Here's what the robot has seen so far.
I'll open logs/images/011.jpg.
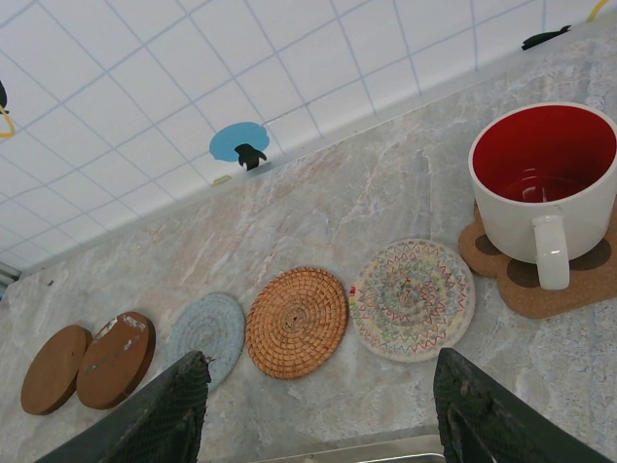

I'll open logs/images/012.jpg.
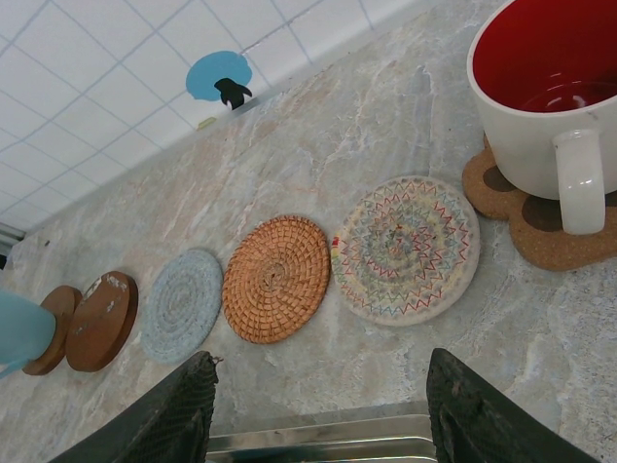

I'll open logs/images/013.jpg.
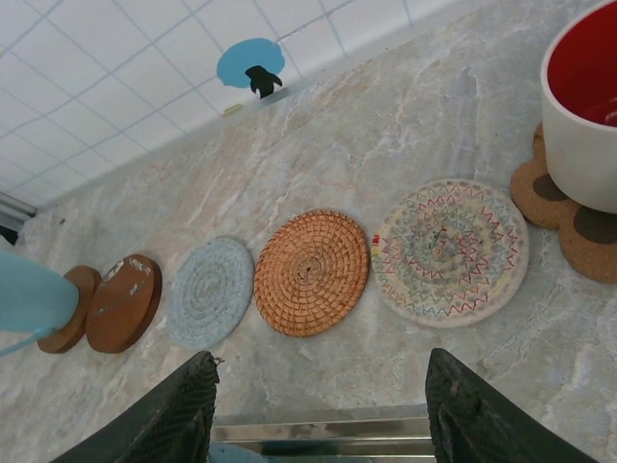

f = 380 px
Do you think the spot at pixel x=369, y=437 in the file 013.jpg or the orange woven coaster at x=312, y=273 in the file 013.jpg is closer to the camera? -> the spot at pixel x=369, y=437 in the file 013.jpg
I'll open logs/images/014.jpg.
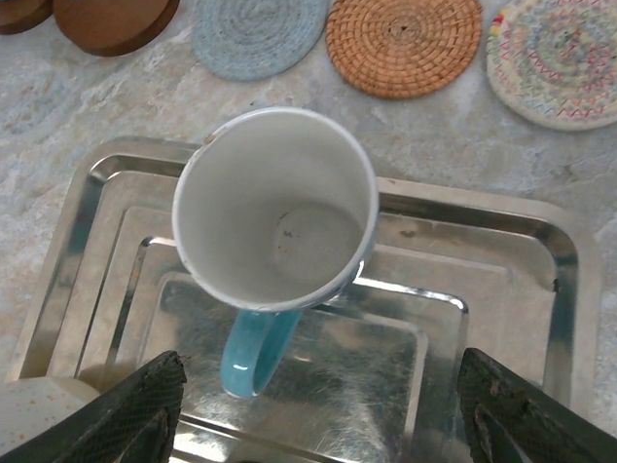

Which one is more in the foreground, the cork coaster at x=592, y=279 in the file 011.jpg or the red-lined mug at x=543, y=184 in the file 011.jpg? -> The cork coaster is nearer.
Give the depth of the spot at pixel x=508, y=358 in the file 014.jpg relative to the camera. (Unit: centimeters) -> Somewhere near 21.4 cm.
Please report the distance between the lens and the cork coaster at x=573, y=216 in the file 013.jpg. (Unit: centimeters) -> The camera is 22.3 cm from the cork coaster at x=573, y=216 in the file 013.jpg.
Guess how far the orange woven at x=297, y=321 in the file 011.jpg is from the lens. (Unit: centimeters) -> Estimated at 35.1 cm.
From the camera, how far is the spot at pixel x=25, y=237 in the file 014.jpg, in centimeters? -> The spot at pixel x=25, y=237 in the file 014.jpg sits about 28.8 cm away.
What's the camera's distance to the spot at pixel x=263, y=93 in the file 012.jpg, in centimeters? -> Estimated at 48.1 cm.
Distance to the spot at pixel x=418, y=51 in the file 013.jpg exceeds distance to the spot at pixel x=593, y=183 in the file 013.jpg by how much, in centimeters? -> It's 16.9 cm farther away.
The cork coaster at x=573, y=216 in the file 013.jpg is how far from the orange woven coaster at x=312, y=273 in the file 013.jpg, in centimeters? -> It comes to 18.1 cm.
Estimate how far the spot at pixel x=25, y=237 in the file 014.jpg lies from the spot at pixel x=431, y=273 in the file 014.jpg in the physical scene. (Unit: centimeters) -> About 29.5 cm apart.
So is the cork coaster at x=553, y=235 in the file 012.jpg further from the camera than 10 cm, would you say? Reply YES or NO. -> YES
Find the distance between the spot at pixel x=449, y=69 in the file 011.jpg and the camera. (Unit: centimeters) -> I'd estimate 45.6 cm.
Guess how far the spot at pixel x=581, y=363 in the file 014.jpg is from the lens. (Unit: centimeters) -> Depth: 20.5 cm.
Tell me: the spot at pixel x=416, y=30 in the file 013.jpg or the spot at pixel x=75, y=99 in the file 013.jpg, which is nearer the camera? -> The spot at pixel x=416, y=30 in the file 013.jpg is closer.
